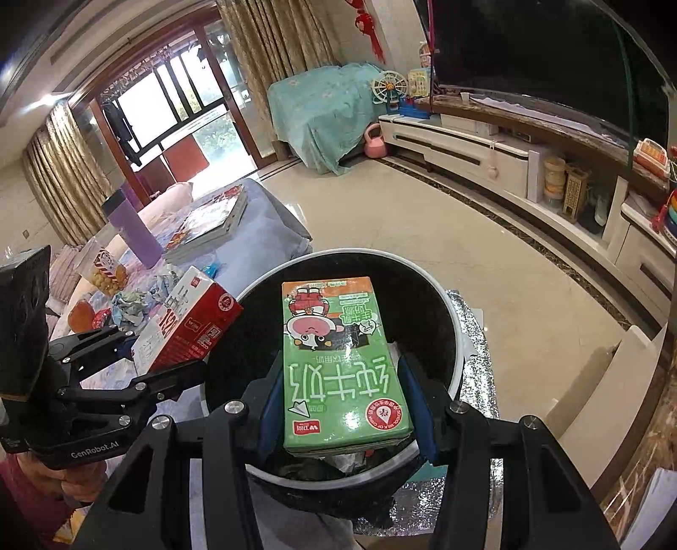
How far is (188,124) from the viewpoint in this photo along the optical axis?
2518mm

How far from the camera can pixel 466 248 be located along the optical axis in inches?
33.04

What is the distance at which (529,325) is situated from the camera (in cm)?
57.1

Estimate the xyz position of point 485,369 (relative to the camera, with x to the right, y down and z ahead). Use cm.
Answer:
(24.3, 13.6, 38.2)

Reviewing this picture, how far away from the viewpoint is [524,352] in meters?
0.53

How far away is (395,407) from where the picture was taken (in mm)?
92

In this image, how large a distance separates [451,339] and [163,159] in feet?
12.66

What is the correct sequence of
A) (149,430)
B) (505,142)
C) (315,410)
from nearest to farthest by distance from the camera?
1. (149,430)
2. (315,410)
3. (505,142)

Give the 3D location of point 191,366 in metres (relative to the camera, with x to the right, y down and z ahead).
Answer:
(-0.100, 0.050, 0.145)

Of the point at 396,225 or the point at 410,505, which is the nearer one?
the point at 410,505

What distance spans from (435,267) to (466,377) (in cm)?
52.7

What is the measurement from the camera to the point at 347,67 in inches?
55.10

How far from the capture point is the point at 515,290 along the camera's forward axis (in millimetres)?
657

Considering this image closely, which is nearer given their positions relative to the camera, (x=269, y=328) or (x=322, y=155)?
(x=269, y=328)

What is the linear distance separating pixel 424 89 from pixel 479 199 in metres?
0.70

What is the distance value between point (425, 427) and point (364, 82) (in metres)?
1.85

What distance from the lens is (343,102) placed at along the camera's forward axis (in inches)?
52.91

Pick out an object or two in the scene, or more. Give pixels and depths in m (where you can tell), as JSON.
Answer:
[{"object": "purple bottle", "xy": [131, 224], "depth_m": 0.386}, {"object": "snack bag", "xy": [104, 271]}, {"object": "white carton", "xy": [191, 326], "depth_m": 0.152}, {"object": "green milk carton", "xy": [339, 360], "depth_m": 0.107}]
